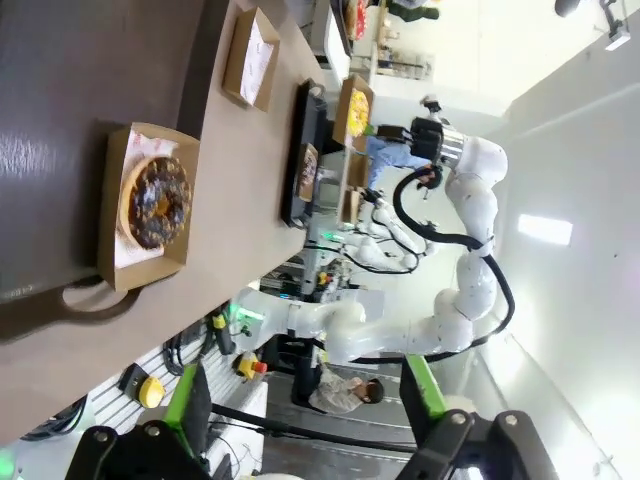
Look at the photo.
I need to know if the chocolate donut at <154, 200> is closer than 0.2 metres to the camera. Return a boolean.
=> False
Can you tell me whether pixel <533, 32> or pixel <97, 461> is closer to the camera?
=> Going with pixel <97, 461>.
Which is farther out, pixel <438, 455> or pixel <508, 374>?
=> It's pixel <508, 374>.
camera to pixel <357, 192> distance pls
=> Roughly 2.613 metres from the viewpoint.
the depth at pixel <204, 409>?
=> I'd estimate 0.116 metres.
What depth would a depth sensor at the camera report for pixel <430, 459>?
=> It's 0.080 metres away.
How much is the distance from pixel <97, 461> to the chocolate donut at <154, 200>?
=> Best guess: 0.287 metres.
